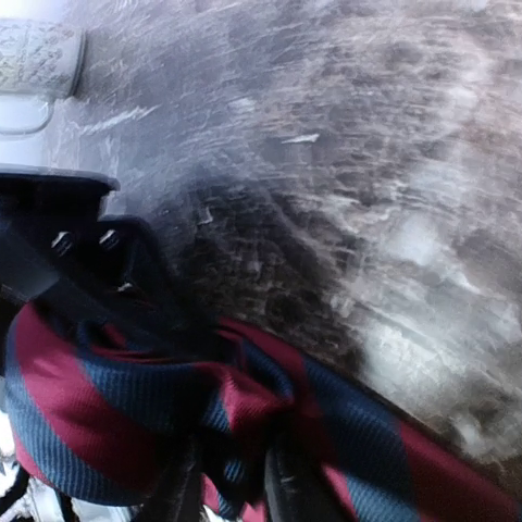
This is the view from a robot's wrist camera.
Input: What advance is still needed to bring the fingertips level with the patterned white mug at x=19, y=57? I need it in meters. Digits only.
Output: 0.274
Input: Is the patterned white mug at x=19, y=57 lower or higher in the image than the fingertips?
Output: Higher
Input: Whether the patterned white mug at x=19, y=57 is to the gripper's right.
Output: No
